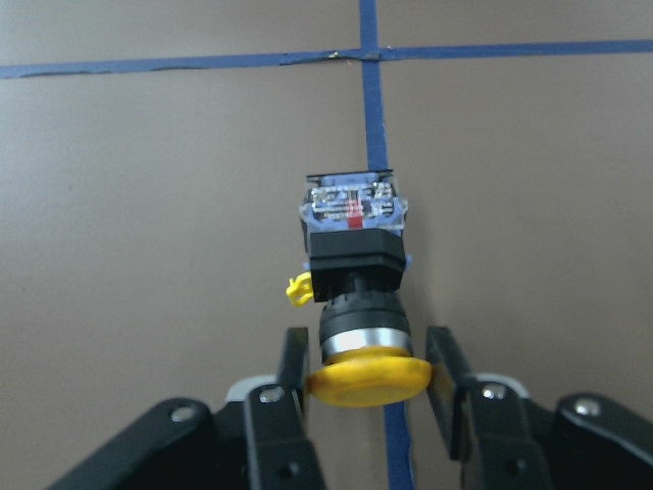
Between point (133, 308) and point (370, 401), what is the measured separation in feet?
0.322

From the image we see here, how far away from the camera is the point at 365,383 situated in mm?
134

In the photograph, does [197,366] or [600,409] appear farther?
[197,366]

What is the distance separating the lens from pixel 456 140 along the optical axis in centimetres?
21.6

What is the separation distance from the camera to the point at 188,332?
0.177 metres

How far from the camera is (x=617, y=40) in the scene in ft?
0.797

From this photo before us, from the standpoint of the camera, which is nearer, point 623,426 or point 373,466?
point 623,426

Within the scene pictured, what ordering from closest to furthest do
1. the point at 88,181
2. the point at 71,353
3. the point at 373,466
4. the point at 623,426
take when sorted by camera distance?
1. the point at 623,426
2. the point at 373,466
3. the point at 71,353
4. the point at 88,181

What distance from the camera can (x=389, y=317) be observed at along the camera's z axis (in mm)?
145

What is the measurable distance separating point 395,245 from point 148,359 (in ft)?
0.322

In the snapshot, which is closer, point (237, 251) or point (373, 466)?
point (373, 466)

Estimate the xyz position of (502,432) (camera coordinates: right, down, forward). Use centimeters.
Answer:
(3.4, 3.8, 9.7)

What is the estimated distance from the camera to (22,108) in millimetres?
228

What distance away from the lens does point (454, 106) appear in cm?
22.5

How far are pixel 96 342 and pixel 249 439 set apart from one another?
10.9 cm

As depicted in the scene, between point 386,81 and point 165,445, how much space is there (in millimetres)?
191

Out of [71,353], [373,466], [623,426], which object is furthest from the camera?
[71,353]

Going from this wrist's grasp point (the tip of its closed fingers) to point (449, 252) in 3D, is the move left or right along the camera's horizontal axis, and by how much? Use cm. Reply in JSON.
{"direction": "right", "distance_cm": 3.4}

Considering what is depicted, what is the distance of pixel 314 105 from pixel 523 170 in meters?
0.099

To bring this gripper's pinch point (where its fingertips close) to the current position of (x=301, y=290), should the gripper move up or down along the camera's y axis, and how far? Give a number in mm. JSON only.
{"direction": "up", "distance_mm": 22}

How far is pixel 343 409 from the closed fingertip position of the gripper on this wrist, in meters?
0.020

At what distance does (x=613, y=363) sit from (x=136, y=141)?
0.710 ft

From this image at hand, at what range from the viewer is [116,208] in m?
0.203

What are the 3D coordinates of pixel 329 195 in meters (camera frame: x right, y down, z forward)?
(-0.002, -0.017, 0.167)

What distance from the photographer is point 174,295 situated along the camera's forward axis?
0.184m

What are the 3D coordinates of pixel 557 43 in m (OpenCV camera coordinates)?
(0.113, -0.102, 0.242)

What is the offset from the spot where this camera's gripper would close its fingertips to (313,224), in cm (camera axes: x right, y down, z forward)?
(-1.9, -4.5, 0.3)
